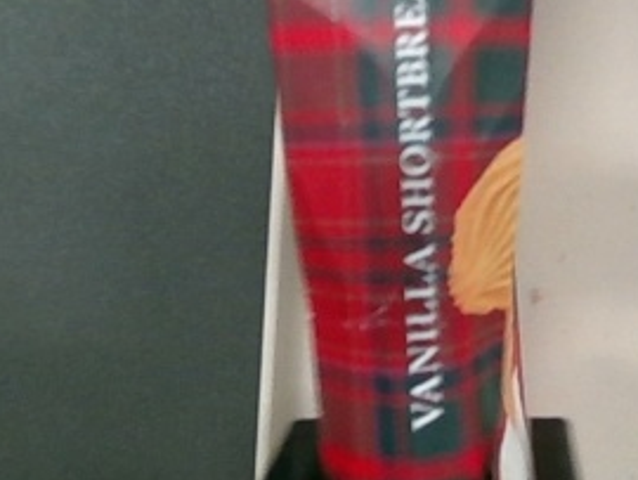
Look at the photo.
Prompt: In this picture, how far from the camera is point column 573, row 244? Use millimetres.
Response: about 222 mm

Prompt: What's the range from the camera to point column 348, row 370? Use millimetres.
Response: about 130 mm

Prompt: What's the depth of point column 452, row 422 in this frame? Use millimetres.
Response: about 128 mm

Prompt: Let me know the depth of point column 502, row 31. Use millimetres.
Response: about 112 mm

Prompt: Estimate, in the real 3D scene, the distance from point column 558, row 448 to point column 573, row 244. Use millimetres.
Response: about 90 mm

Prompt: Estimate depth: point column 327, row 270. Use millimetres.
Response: about 126 mm

